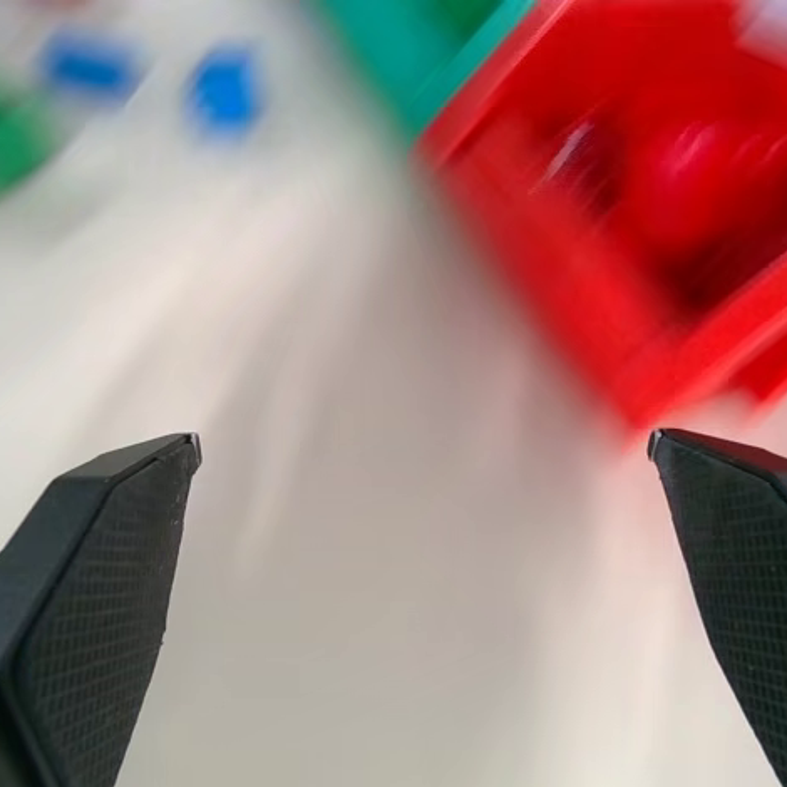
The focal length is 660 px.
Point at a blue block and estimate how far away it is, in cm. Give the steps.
Position in the image: (226, 101)
Endpoints: (191, 88), (258, 88)
Span in pixels = 258 - 191 = 67 px
Real span ≈ 2.5 cm
Depth = focal length * real span / span in pixels = 660 * 2.5 / 67 = 24.6 cm
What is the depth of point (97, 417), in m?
0.179
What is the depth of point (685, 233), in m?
0.189
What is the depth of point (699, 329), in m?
0.148
